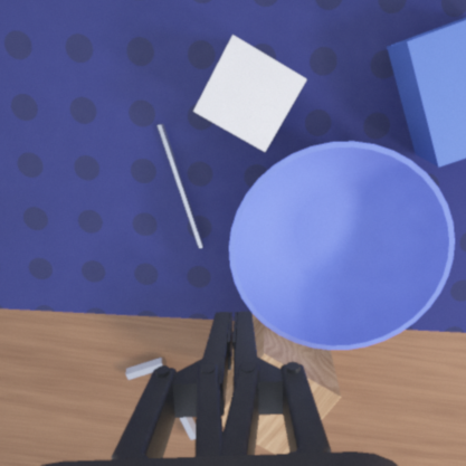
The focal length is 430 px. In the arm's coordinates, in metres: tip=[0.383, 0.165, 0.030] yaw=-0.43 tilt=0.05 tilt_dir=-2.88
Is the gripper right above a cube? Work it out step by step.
Cube: at (249, 94)
Going straight down, the gripper lands at: (243, 254)
Gap right in the image ≈ 0.006 m
Gap up in the image ≈ 0.095 m
Image right, in the arm's axes = (cos(yaw), sin(yaw)) = (cos(-0.43), sin(-0.43)) = (0.909, -0.417)
Image up, in the arm's axes = (-sin(yaw), cos(yaw)) = (0.417, 0.909)
Move = gap right × image right + gap up × image up = 0.006 × (0.909, -0.417) + 0.095 × (0.417, 0.909) = (0.045, 0.084) m
Goal = tip + move = (0.383, 0.165) + (0.045, 0.084) = (0.428, 0.249) m
Distance to move = √(0.045² + 0.084²) = 0.095 m
Lined up (within 0.02 m)? 0.095 ≥ 0.02, so no
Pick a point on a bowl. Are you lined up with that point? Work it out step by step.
Bowl: at (341, 245)
Going straight down, the gripper lands at: (243, 254)
Gap right in the image ≈ 0.062 m
Gap up in the image ≈ -0.004 m
Image right, in the arm's axes = (cos(yaw), sin(yaw)) = (cos(-0.43), sin(-0.43)) = (0.909, -0.417)
Image up, in the arm's axes = (-sin(yaw), cos(yaw)) = (0.417, 0.909)
Move = gap right × image right + gap up × image up = 0.062 × (0.909, -0.417) + (-0.004) × (0.417, 0.909) = (0.055, -0.029) m
Goal = tip + move = (0.383, 0.165) + (0.055, -0.029) = (0.438, 0.136) m
Distance to move = √(0.055² + (-0.029)²) = 0.062 m
Lined up (within 0.02 m)? 0.062 ≥ 0.02, so no
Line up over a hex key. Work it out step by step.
Hex key: at (148, 369)
Going straight down, the gripper lands at: (243, 254)
Gap right in the image ≈ -0.073 m
Gap up in the image ≈ -0.096 m
Image right, in the arm's axes = (cos(yaw), sin(yaw)) = (cos(-0.43), sin(-0.43)) = (0.909, -0.417)
Image up, in the arm's axes = (-sin(yaw), cos(yaw)) = (0.417, 0.909)
Move = gap right × image right + gap up × image up = -0.073 × (0.909, -0.417) + (-0.096) × (0.417, 0.909) = (-0.106, -0.057) m
Goal = tip + move = (0.383, 0.165) + (-0.106, -0.057) = (0.277, 0.108) m
Distance to move = √((-0.106)² + (-0.057)²) = 0.120 m
Lined up before the move (within 0.02 m)? 0.120 ≥ 0.02, so no
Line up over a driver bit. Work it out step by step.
Driver bit: at (180, 184)
Going straight down, the gripper lands at: (243, 254)
Gap right in the image ≈ -0.041 m
Gap up in the image ≈ 0.039 m
Image right, in the arm's axes = (cos(yaw), sin(yaw)) = (cos(-0.43), sin(-0.43)) = (0.909, -0.417)
Image up, in the arm's axes = (-sin(yaw), cos(yaw)) = (0.417, 0.909)
Move = gap right × image right + gap up × image up = -0.041 × (0.909, -0.417) + 0.039 × (0.417, 0.909) = (-0.021, 0.053) m
Goal = tip + move = (0.383, 0.165) + (-0.021, 0.053) = (0.362, 0.218) m
Distance to move = √((-0.021)² + 0.053²) = 0.057 m
Lined up before the move (within 0.02 m)? 0.057 ≥ 0.02, so no
